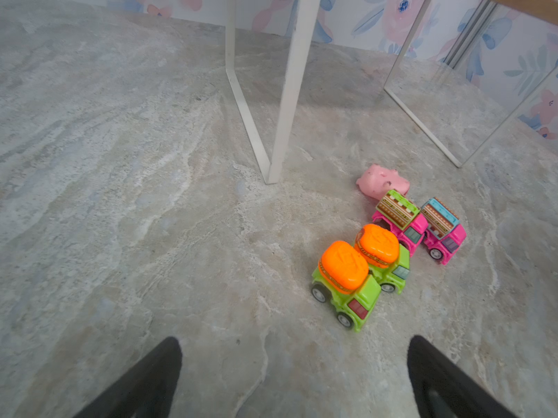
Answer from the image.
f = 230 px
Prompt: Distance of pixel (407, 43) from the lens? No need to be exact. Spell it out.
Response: Three hundred seventy-seven millimetres.

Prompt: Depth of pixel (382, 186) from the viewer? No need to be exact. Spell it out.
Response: Two hundred twenty millimetres.

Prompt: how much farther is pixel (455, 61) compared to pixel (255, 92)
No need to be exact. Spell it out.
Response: Three hundred forty-five millimetres.

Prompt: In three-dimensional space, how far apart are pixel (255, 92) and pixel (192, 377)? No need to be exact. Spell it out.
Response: Two hundred ninety-nine millimetres.

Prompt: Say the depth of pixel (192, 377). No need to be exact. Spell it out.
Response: One hundred twenty-eight millimetres.

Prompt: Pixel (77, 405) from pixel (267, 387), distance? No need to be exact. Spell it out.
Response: Eighty-nine millimetres.

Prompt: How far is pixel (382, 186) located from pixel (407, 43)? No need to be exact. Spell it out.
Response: Three hundred five millimetres.

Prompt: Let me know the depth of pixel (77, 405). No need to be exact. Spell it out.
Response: One hundred fifteen millimetres.

